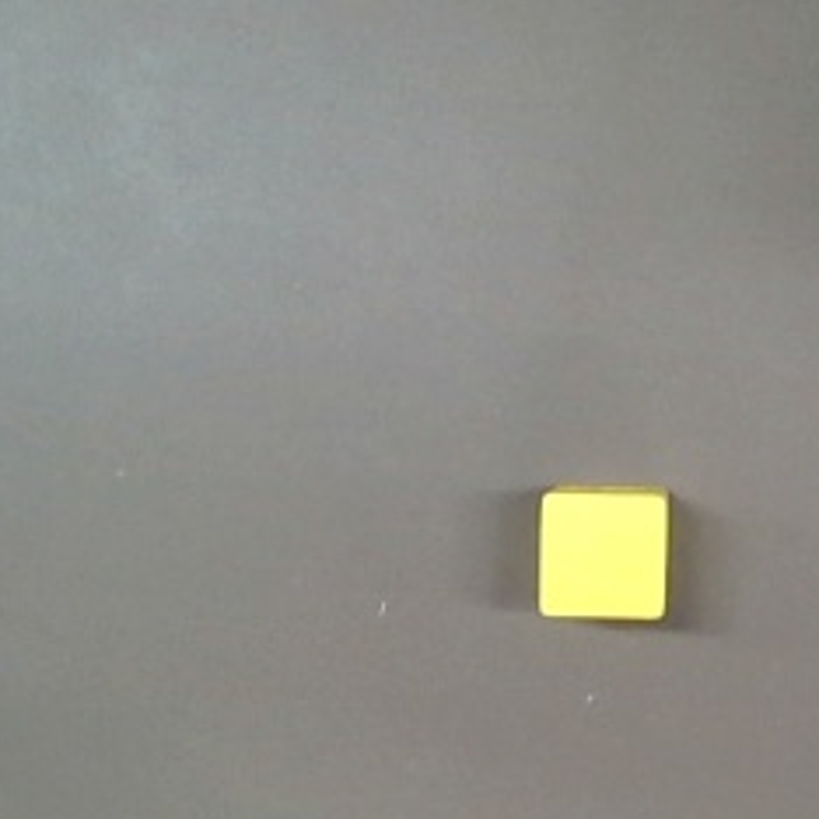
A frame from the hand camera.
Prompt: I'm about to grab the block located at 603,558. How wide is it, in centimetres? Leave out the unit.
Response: 4.9

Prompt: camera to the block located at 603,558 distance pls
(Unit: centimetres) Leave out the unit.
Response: 53.4

